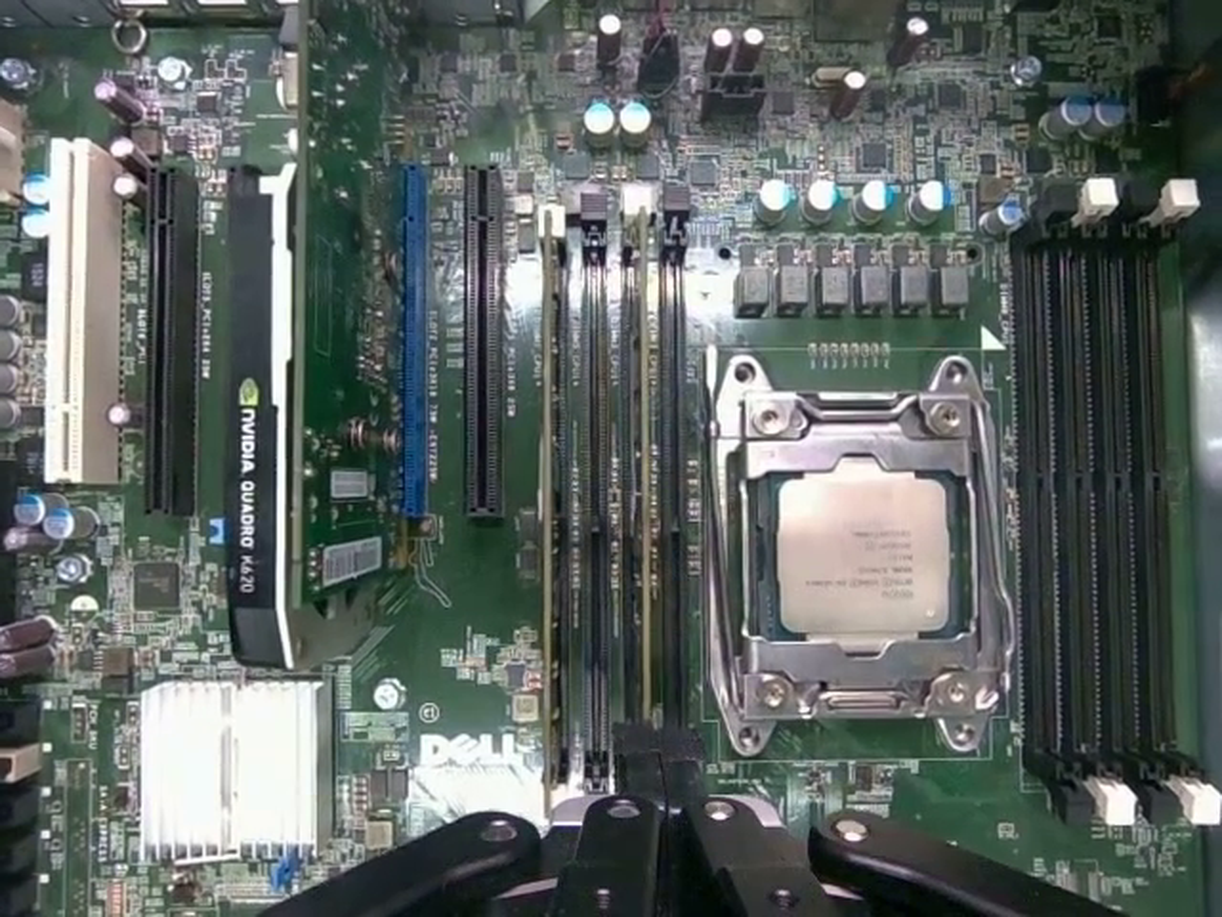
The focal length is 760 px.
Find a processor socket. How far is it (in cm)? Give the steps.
Location: (860, 554)
Opposite edges: (863, 459), (863, 639)
Size in pixels = 639 - 459 = 180 px
Real size ≈ 4.5 cm
Depth = focal length · real size / size in pixels = 760 · 4.5 / 180 = 19.0 cm
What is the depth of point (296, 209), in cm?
13.2
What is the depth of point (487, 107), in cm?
20.2
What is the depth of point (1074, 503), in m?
0.19
